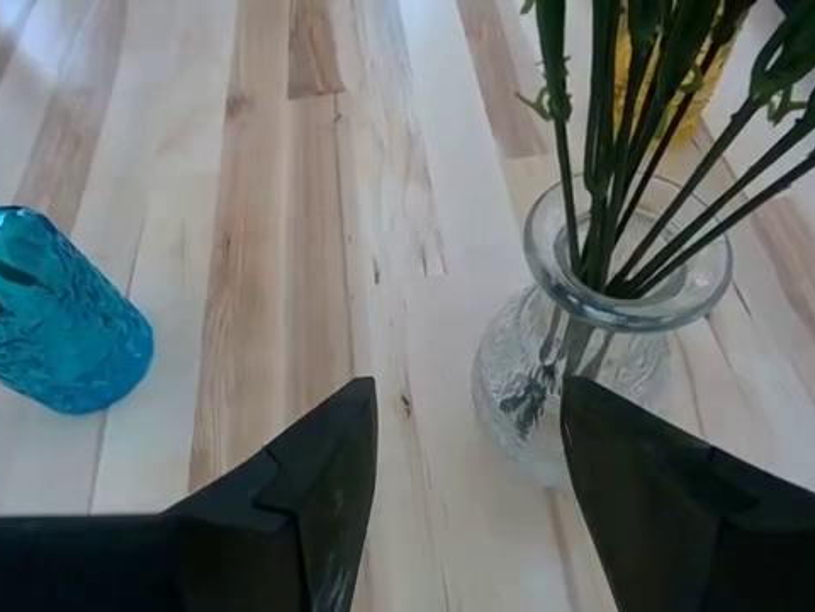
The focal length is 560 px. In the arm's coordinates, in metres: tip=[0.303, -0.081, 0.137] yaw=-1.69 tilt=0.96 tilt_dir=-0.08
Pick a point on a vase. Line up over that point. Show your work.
Vase: at (5, 298)
Where the gripper would land: (464, 554)
Offset right in the picture ≈ -0.169 m
Offset up in the picture ≈ 0.072 m
Picture right, in the arm's axes = (cos(yaw), sin(yaw)) = (cos(-1.69), sin(-1.69)) = (-0.119, -0.993)
Picture up, in the arm's axes = (-sin(yaw), cos(yaw)) = (0.993, -0.119)
Move = offset right · picture right + offset up · picture up = -0.169 · (-0.119, -0.993) + 0.072 · (0.993, -0.119) = (0.092, 0.159) m
Goal = tip + move = (0.303, -0.081) + (0.092, 0.159) = (0.395, 0.078) m
Distance to move = √(0.092² + 0.159²) = 0.184 m
Already lined up (within 0.02 m)? 0.184 ≥ 0.02, so no
